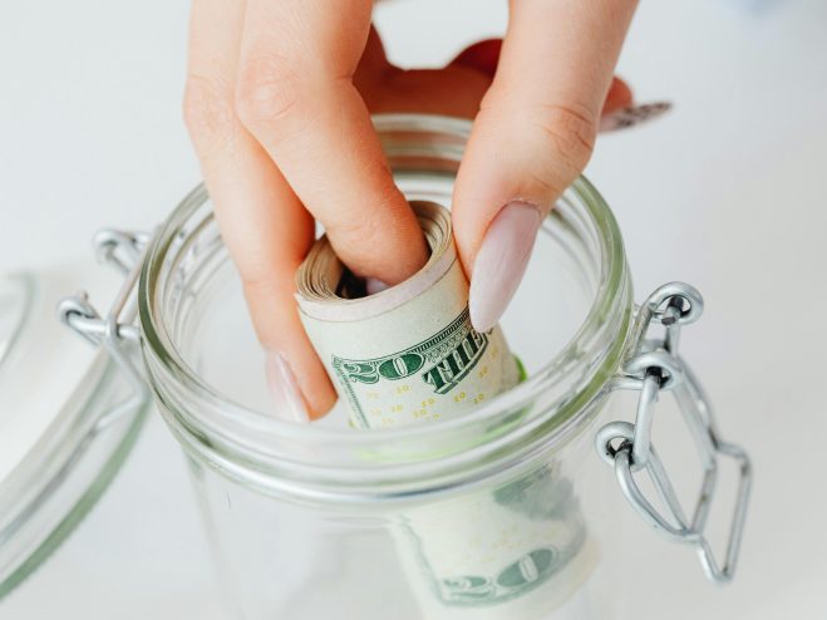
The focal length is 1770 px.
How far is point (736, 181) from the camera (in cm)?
47.5
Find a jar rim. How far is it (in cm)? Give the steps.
Position in the image: (266, 427)
Endpoints: (157, 393), (628, 329)
Span in the image = √((628 − 157)² + (393 − 329)²) = 475 px
Actual span ≈ 8.8 cm
Depth = focal length × actual span / span in the image = 1770 × 8.8 / 475 = 32.8 cm
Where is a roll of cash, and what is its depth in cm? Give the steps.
Position in the image: (402, 336)
Endpoints: (301, 266), (495, 394)
Span in the image = √((495 − 301)² + (394 − 266)²) = 232 px
Actual span ≈ 4.3 cm
Depth = focal length × actual span / span in the image = 1770 × 4.3 / 232 = 32.8 cm
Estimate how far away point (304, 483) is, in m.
0.325
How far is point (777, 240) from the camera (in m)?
0.459
